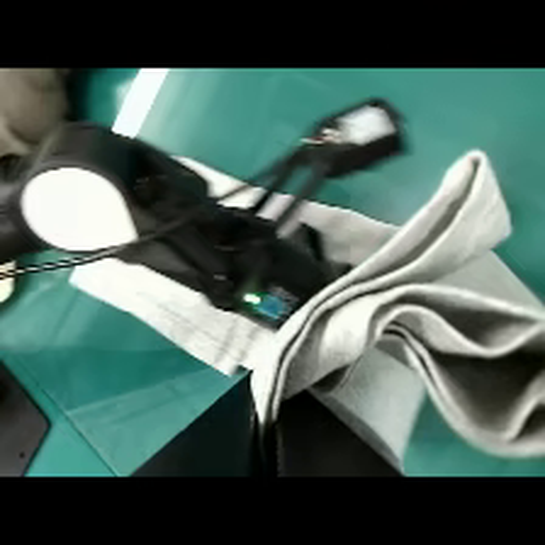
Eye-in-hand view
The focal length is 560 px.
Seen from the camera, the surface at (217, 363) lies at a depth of 487 mm.
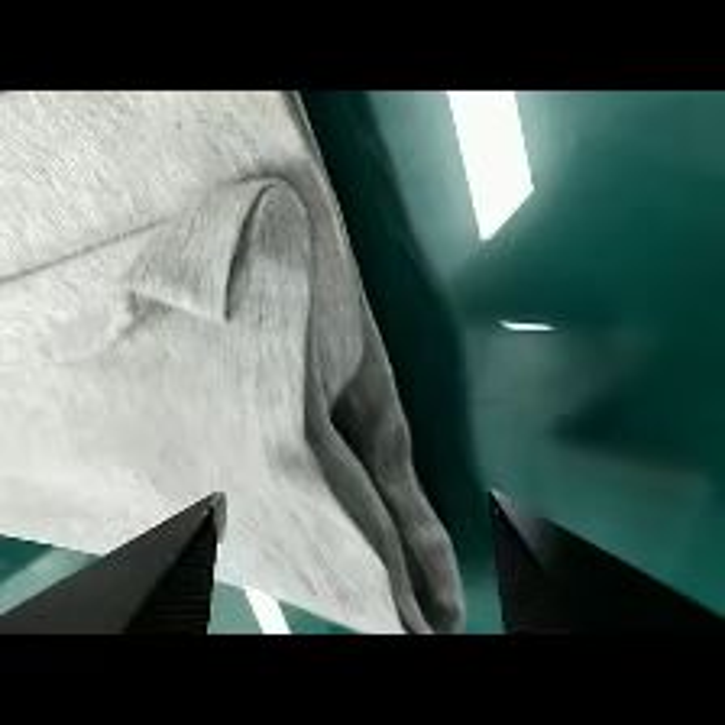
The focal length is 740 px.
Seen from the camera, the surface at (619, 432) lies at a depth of 152 mm.
